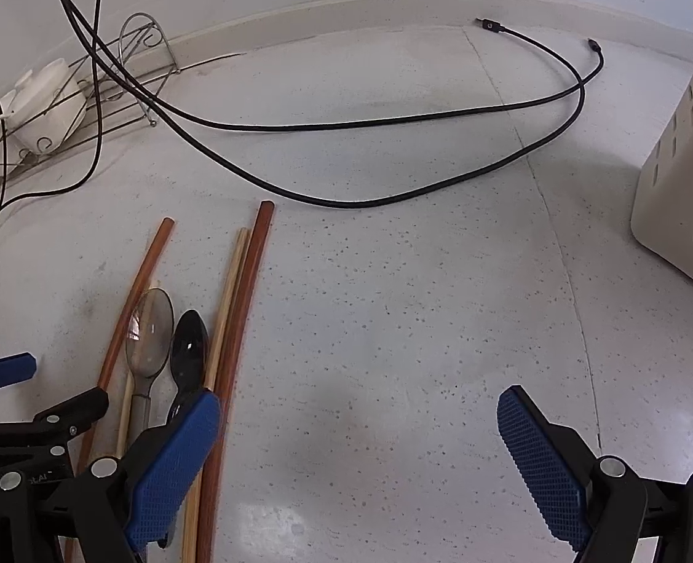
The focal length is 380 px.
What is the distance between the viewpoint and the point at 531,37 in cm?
28.1

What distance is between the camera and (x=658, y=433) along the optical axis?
0.427 ft

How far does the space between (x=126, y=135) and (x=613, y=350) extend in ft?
1.36

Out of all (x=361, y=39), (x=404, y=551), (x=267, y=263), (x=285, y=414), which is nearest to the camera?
(x=404, y=551)

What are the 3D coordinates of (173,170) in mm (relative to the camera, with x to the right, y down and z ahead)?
(-132, -85, 258)

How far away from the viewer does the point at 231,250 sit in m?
0.21

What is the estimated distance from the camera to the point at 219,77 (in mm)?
311

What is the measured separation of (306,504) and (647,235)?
8.98 inches

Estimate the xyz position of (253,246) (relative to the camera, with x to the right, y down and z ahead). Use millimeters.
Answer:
(-52, -20, 208)

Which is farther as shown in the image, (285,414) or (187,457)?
(285,414)

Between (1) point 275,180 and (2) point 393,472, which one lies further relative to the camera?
(1) point 275,180

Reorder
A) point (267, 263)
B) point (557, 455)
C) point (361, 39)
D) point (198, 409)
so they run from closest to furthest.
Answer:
point (557, 455) < point (198, 409) < point (267, 263) < point (361, 39)

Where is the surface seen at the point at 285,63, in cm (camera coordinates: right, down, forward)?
(-5.7, -19.9, 30.1)

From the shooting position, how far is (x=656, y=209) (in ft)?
0.49

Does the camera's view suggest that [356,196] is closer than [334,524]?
No

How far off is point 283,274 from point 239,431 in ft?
0.28

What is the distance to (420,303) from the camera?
18.2 centimetres

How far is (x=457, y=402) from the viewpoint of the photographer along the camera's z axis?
0.521 ft

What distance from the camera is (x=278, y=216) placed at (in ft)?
0.72

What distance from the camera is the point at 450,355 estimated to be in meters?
0.17

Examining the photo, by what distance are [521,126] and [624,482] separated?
0.776 feet

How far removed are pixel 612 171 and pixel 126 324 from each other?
0.33 m

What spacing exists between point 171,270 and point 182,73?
256 mm
